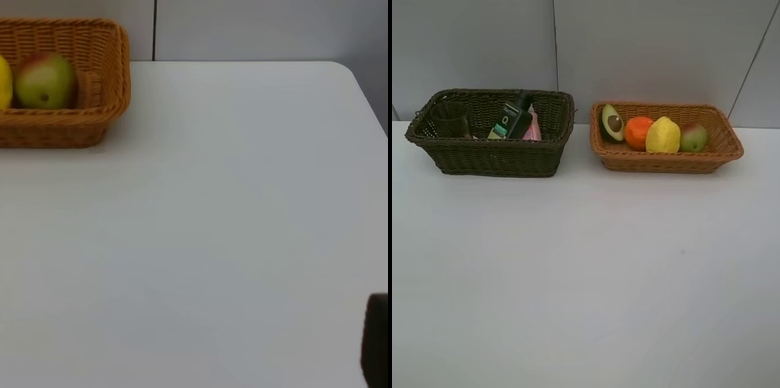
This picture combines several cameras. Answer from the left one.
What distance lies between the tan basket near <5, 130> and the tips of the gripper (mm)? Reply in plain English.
Distance from the fingertips to the tan basket near <5, 130>: 445 millimetres.
